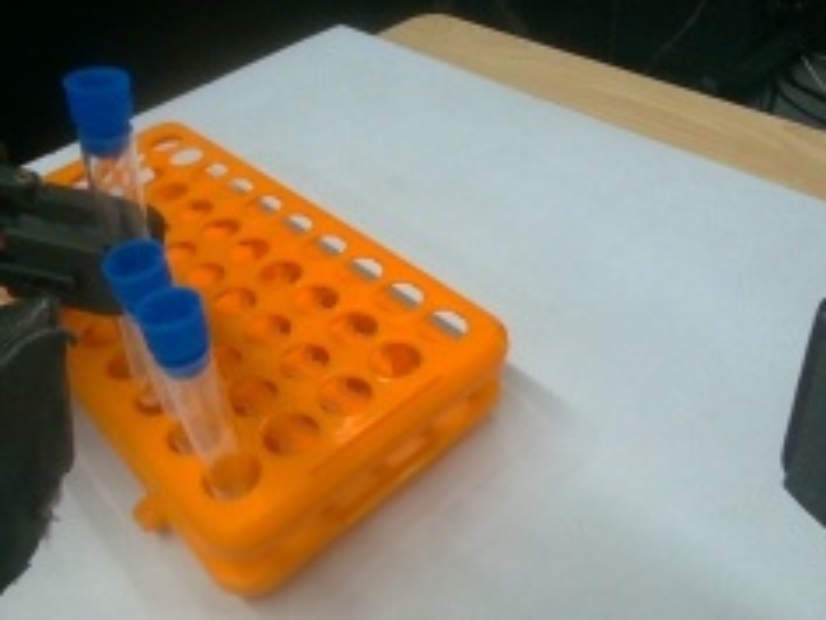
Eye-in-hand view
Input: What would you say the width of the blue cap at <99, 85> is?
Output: 15 mm
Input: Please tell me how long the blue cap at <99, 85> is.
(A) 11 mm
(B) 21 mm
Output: (B) 21 mm
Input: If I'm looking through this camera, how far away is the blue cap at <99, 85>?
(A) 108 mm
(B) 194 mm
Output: (B) 194 mm
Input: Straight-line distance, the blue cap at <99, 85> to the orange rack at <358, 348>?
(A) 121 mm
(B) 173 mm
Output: (A) 121 mm
